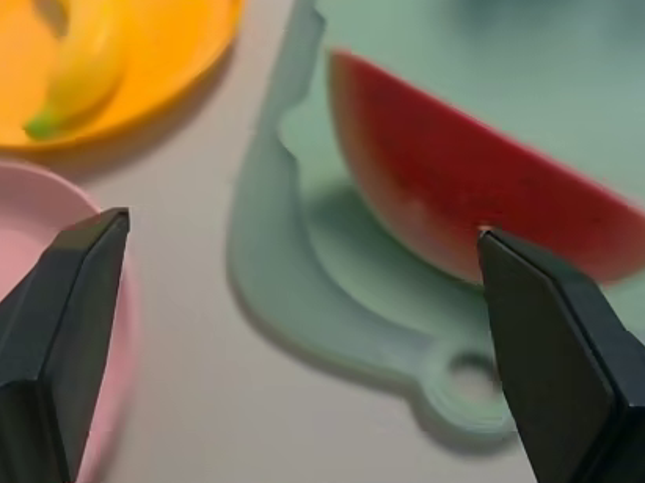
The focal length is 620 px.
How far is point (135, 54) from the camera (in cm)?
36.5
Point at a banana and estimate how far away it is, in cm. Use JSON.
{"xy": [88, 68], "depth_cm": 34.1}
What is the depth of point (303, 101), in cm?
32.4
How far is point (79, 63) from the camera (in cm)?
34.0
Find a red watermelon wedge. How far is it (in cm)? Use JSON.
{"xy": [437, 174], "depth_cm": 22.6}
